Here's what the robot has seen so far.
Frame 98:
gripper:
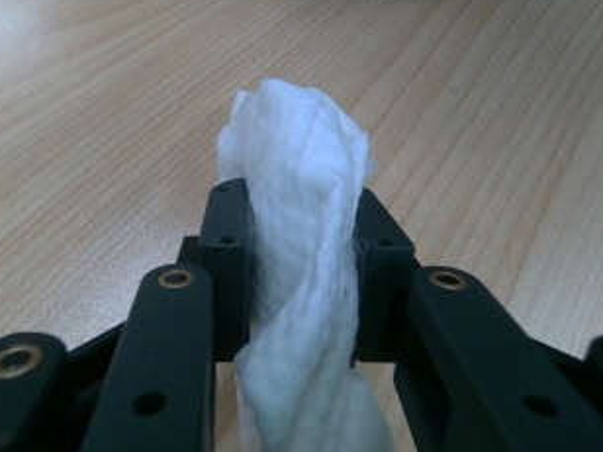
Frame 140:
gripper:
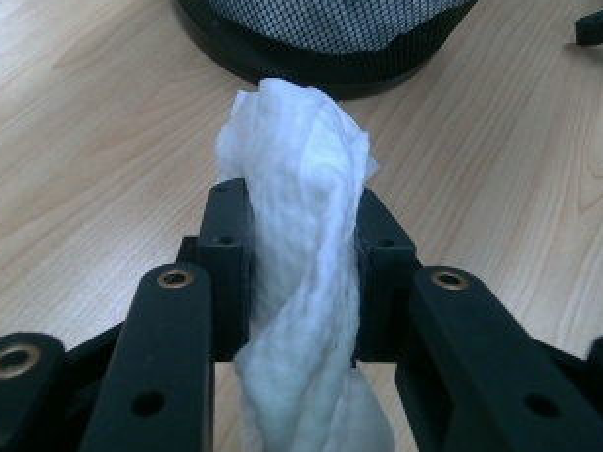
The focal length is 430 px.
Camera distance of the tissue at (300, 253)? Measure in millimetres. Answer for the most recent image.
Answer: The camera is 90mm from the tissue at (300, 253).
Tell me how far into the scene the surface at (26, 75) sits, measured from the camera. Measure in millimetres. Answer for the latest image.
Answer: It's about 218mm away.
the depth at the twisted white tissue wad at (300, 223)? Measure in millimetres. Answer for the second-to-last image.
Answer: It's about 90mm away.
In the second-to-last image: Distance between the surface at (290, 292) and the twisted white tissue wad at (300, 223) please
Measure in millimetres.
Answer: Looks like 15mm.
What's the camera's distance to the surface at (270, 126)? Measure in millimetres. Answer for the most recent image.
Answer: Around 99mm.
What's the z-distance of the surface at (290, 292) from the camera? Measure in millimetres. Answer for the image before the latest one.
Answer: Depth: 89mm.
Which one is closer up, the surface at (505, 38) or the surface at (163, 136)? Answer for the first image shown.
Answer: Should be the surface at (163, 136).
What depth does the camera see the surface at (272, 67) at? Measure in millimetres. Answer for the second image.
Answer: Around 234mm.
